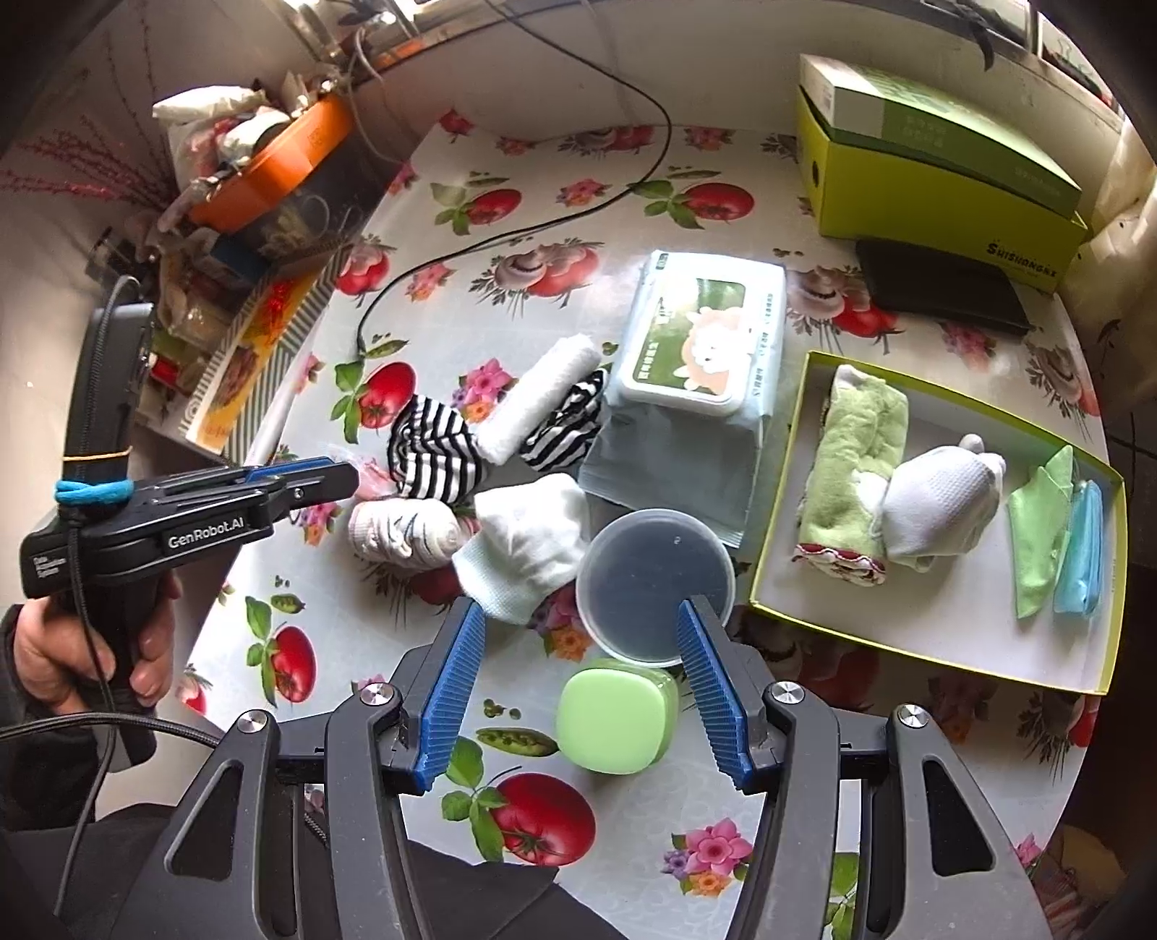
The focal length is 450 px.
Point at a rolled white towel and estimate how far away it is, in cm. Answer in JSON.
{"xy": [539, 401], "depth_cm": 27.6}
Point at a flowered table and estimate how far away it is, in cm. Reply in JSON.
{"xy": [637, 210], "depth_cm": 35.8}
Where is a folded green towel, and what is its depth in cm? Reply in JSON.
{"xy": [857, 470], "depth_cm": 19.7}
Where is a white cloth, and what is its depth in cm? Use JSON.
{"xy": [525, 547], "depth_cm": 23.3}
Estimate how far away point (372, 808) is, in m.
0.047
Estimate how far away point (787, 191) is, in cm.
32.1
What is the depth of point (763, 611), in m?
0.198
